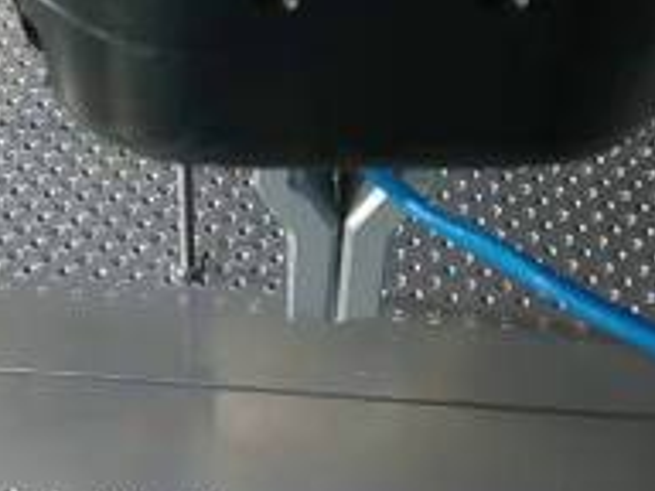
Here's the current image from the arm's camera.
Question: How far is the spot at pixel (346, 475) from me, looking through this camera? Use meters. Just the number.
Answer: 0.512

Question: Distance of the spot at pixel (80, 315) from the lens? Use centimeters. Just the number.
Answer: 56.1

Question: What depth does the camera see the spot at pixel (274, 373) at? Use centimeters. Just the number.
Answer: 54.8

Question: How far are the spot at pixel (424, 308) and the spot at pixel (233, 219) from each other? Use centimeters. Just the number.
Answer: 12.6

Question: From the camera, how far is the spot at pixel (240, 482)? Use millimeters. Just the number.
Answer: 503

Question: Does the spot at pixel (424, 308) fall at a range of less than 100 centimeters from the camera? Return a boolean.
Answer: true

